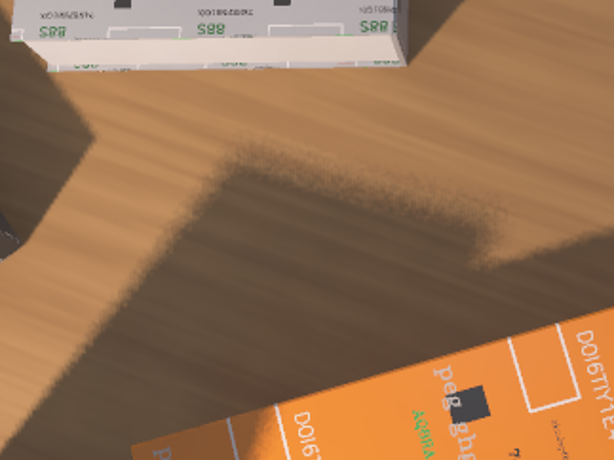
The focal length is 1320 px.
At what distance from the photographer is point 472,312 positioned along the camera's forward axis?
16.87 inches

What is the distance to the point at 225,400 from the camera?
438 millimetres

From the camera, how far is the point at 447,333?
42.9cm

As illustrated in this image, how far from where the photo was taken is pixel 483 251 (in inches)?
16.99

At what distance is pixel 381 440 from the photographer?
359 millimetres

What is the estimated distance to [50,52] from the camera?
17.94 inches
